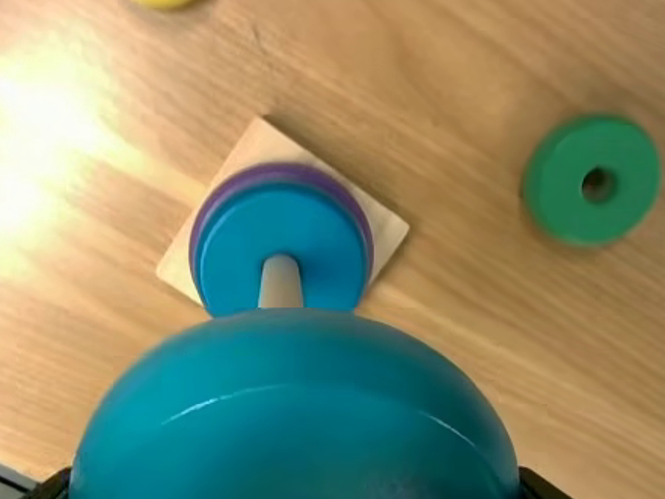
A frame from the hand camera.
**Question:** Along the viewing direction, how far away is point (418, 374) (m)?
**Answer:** 0.077 meters.

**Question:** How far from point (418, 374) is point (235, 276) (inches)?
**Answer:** 5.9 inches.

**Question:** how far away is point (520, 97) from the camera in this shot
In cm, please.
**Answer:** 27.4 centimeters.

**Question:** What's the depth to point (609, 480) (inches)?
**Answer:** 12.9 inches.

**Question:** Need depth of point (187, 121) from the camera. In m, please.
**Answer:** 0.264 meters.

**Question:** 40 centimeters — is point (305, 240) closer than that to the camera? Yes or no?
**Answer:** Yes.

